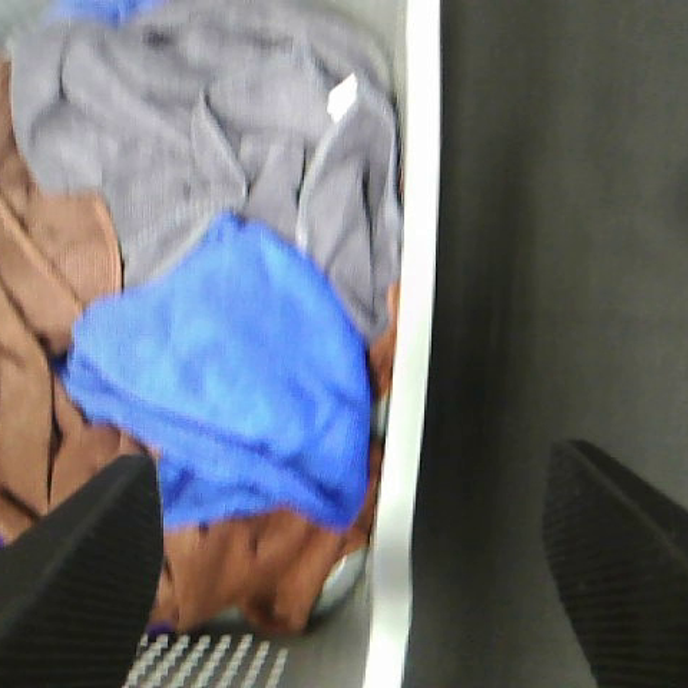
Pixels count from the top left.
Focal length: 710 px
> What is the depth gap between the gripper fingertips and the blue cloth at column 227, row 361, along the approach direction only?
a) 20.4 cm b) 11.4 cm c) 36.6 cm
a) 20.4 cm
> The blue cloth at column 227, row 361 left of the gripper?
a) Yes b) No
a) Yes
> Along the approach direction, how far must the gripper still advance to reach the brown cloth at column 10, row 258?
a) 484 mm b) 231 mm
b) 231 mm
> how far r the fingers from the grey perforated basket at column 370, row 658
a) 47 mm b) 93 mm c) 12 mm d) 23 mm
b) 93 mm
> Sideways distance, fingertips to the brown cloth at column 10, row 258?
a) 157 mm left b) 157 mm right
a) 157 mm left
